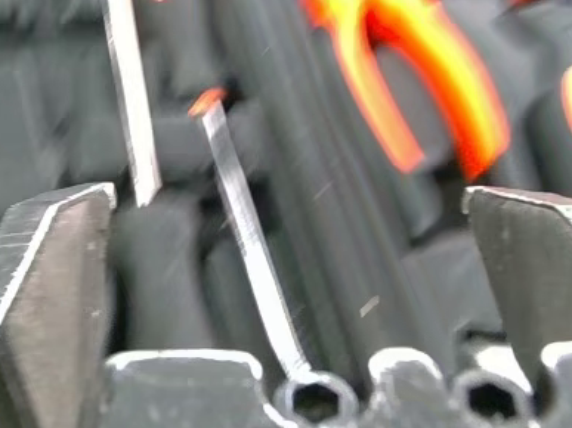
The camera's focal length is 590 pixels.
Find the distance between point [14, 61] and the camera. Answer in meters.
The camera's distance to point [14, 61] comes out to 0.187 m.

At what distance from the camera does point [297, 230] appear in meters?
From the viewpoint of this photo, point [297, 230] is 0.163 m away.

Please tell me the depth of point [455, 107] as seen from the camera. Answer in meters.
In camera coordinates, point [455, 107] has a depth of 0.201 m.

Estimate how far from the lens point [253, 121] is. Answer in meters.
The z-distance from the camera to point [253, 121] is 0.178 m.

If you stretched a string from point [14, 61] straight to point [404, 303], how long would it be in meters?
Point [14, 61] and point [404, 303] sit about 0.145 m from each other.

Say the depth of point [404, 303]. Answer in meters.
From where the picture was taken, point [404, 303] is about 0.161 m away.

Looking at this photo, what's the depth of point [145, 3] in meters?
The camera's distance to point [145, 3] comes out to 0.194 m.

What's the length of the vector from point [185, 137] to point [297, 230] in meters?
The vector from point [185, 137] to point [297, 230] has a length of 0.045 m.

